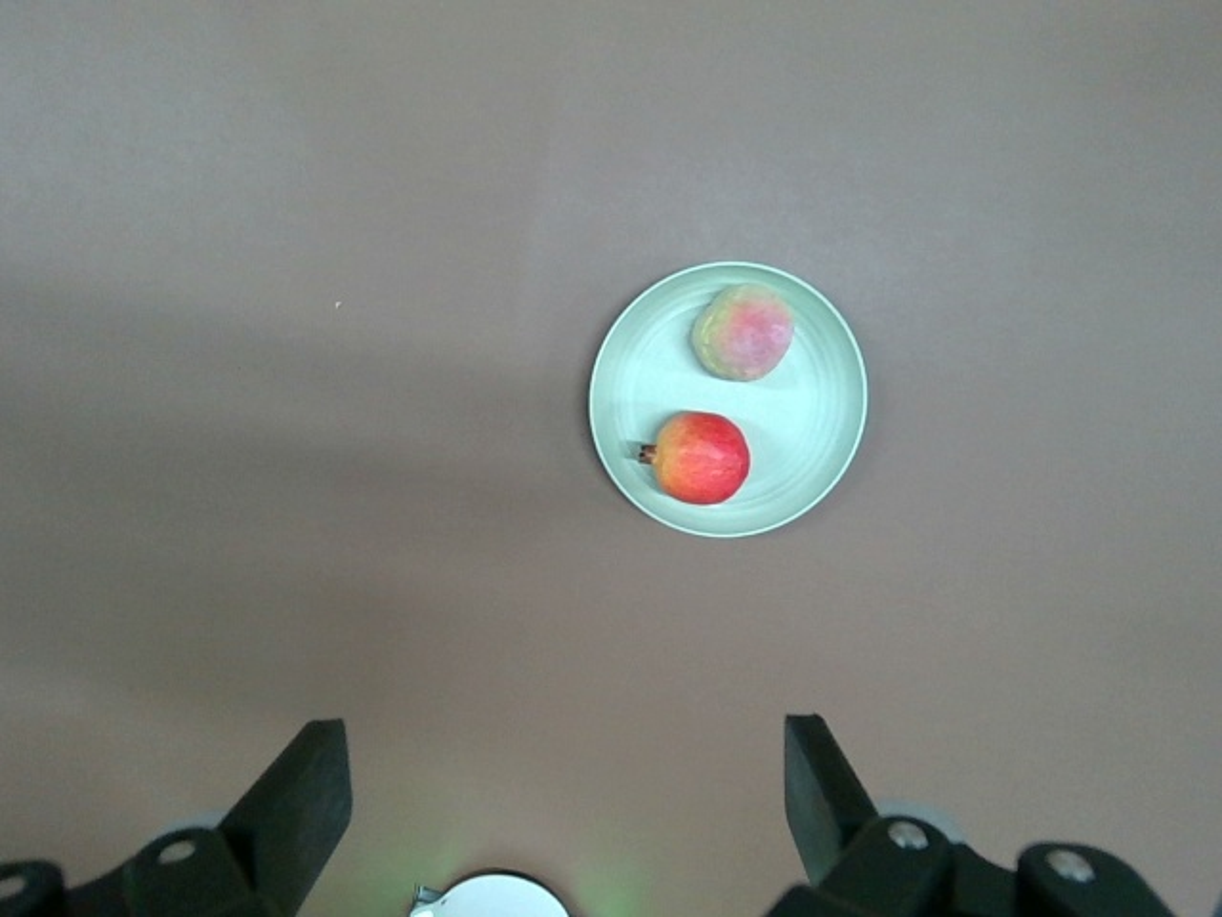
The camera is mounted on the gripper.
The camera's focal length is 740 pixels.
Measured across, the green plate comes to 9.0 in.
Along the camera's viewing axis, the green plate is 24.5 in out.
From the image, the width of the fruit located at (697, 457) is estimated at 3.0 in.
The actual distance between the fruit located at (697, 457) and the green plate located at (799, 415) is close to 4.4 in.
